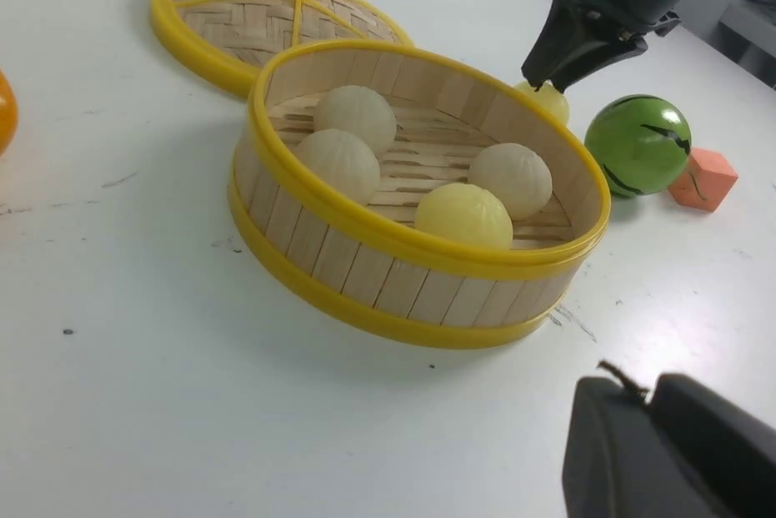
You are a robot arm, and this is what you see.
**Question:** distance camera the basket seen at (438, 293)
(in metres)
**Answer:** Approx. 0.374 m.

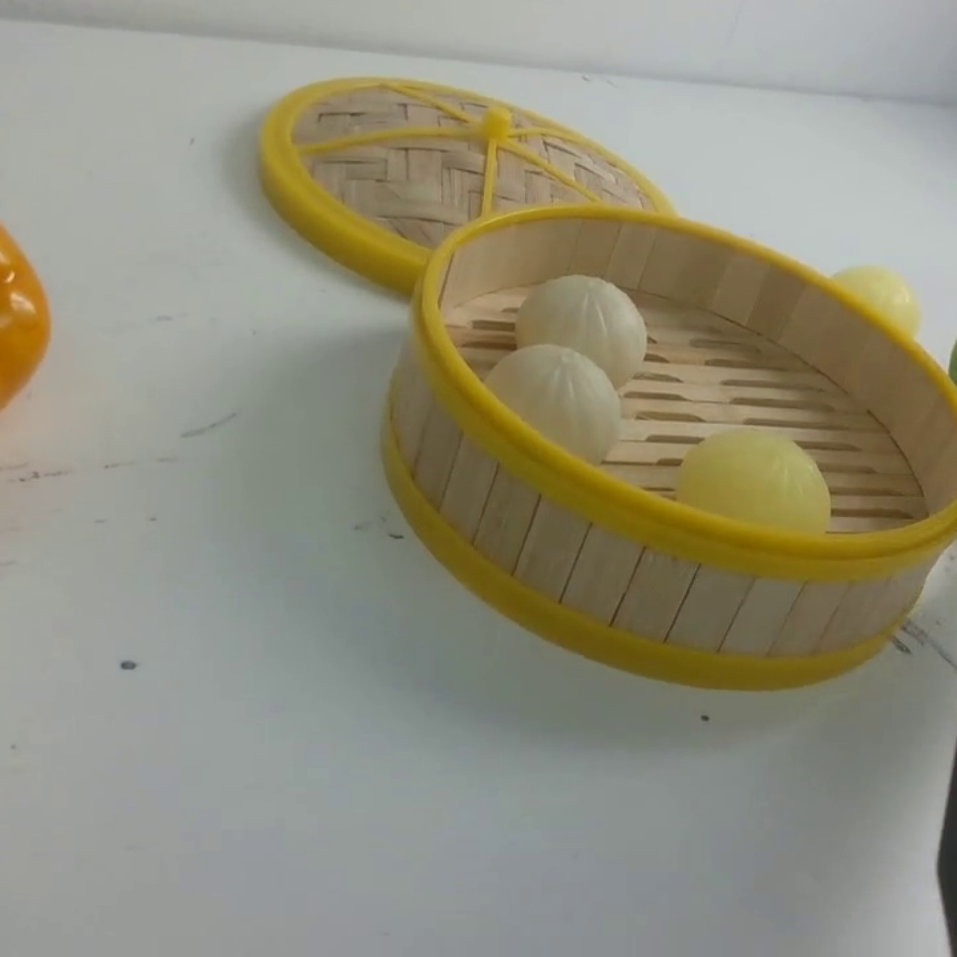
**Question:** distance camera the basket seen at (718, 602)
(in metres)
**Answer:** Approx. 0.376 m.

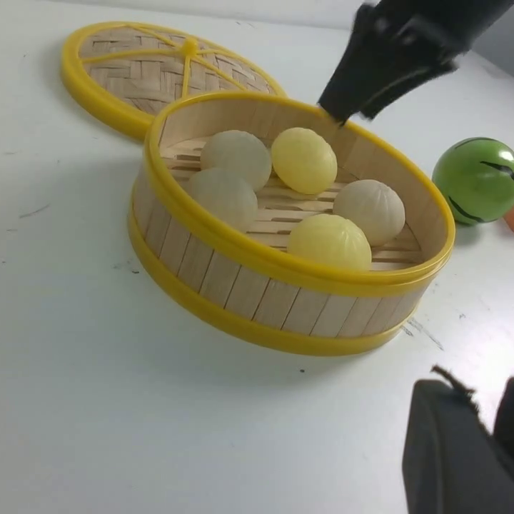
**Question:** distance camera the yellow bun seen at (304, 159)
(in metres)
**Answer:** Approx. 0.478 m.

